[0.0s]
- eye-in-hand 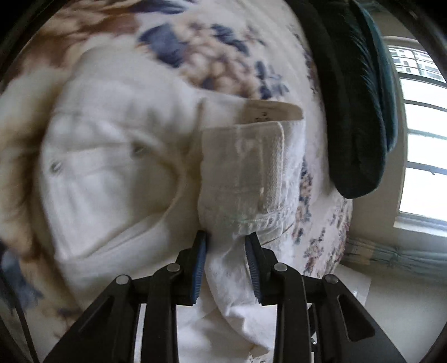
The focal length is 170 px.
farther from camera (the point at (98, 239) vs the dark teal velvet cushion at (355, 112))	dark teal velvet cushion at (355, 112)
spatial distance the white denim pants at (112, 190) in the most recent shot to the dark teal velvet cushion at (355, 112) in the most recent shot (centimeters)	57.3
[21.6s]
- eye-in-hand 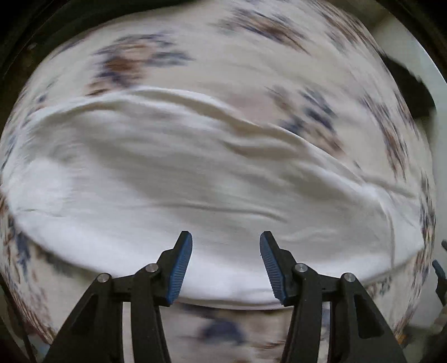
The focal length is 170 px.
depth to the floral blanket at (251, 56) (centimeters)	23.0
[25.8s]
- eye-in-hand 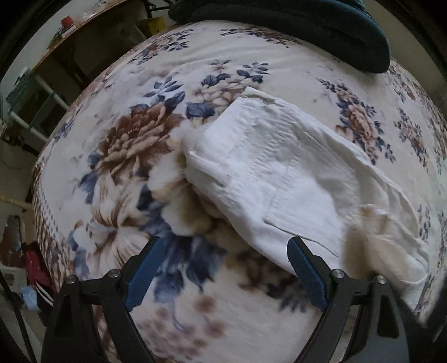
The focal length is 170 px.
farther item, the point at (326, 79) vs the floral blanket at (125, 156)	point at (326, 79)
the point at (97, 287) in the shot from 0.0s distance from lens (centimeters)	8.9
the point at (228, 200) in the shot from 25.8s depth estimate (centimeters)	16.1
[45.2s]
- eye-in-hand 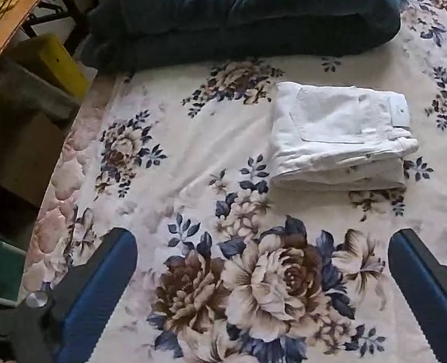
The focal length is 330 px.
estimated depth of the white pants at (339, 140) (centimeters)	57.1
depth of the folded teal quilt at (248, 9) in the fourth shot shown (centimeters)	67.2
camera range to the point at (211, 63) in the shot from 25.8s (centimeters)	28.1
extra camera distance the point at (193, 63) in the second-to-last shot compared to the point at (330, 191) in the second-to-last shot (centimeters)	9.1
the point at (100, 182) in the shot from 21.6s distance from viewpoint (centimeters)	16.4
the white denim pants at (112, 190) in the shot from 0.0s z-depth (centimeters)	9.8
